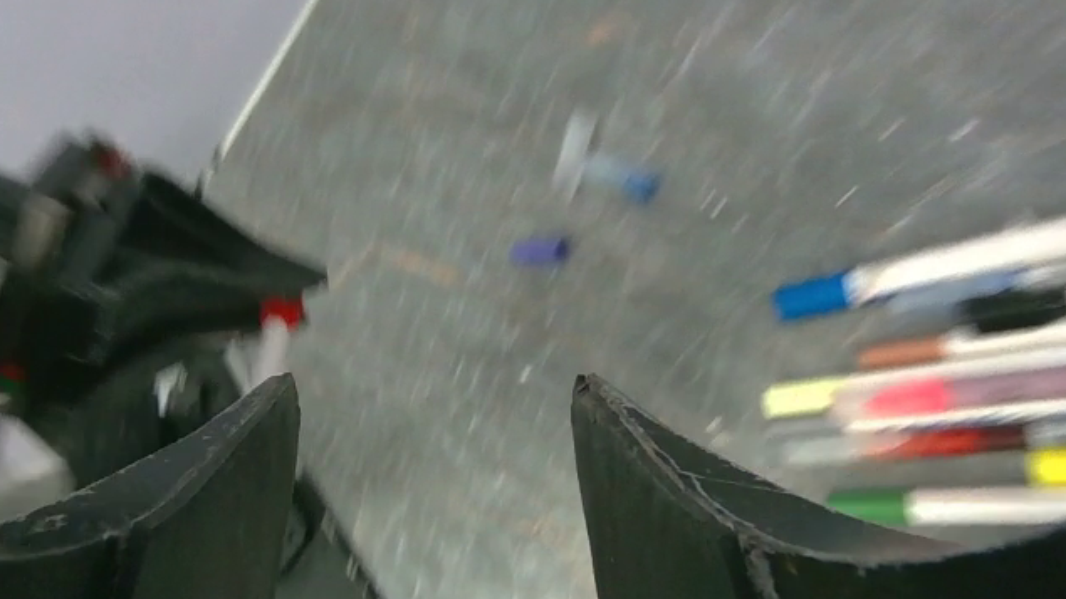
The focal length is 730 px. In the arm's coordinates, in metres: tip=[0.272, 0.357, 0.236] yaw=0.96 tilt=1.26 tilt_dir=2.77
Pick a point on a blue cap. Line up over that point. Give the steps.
Blue cap: at (809, 297)
Where the gripper would land: (747, 461)
Gap right in the picture ≈ 0.037 m
Gap up in the picture ≈ 0.065 m
Picture right, in the arm's axes = (cos(yaw), sin(yaw)) = (cos(0.96), sin(0.96)) = (0.574, 0.819)
Picture up, in the arm's axes = (-sin(yaw), cos(yaw)) = (-0.819, 0.574)
Move = gap right × picture right + gap up × picture up = 0.037 × (0.574, 0.819) + 0.065 × (-0.819, 0.574) = (-0.032, 0.068) m
Target = tip + move = (0.272, 0.357) + (-0.032, 0.068) = (0.240, 0.425) m
Length of the move = √((-0.032)² + 0.068²) = 0.075 m
Lined up to begin with (within 0.02 m)? 0.075 ≥ 0.02, so no
